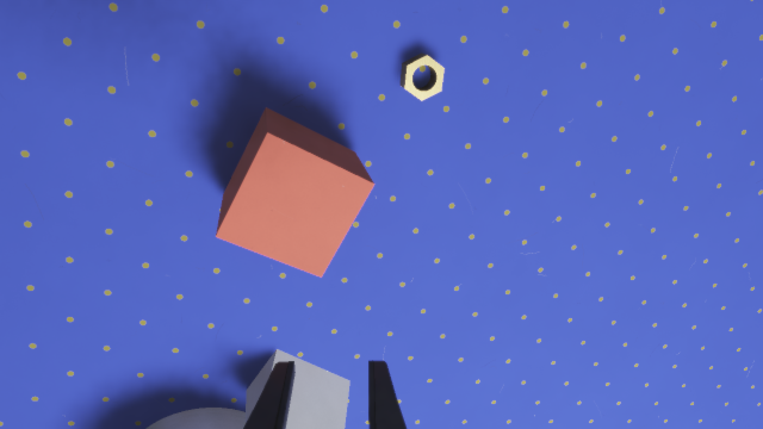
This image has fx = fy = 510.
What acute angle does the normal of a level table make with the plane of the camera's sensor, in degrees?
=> 64 deg
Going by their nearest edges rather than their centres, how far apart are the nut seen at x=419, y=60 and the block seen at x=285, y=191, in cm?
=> 4.1 cm
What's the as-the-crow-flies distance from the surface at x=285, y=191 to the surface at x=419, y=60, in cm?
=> 9.3 cm
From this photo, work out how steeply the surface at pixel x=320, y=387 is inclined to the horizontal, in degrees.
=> 64 deg
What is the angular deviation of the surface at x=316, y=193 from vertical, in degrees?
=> 90 deg
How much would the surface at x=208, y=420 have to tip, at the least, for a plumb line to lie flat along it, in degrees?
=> 9 deg
